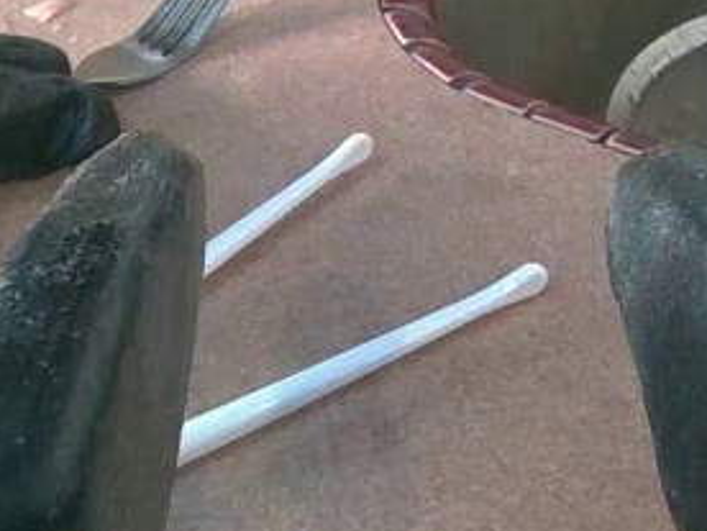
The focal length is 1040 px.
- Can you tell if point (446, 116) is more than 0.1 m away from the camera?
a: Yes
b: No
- a
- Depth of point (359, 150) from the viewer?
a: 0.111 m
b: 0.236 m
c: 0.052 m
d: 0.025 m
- b
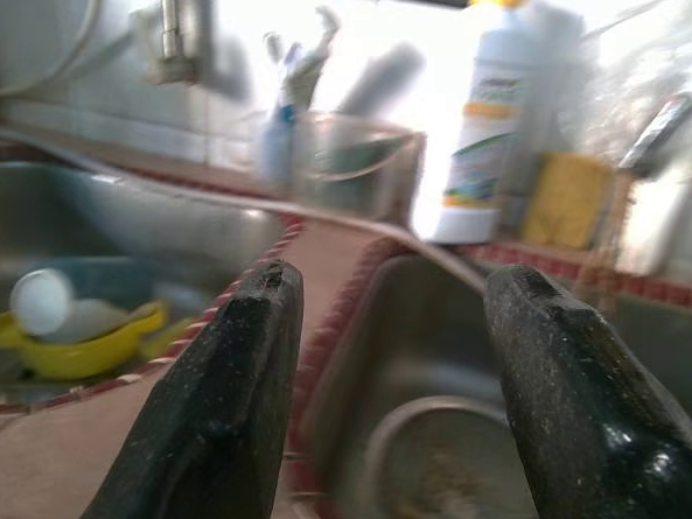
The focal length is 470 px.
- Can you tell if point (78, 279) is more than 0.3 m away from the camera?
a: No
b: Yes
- b
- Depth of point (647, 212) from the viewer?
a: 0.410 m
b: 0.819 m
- a
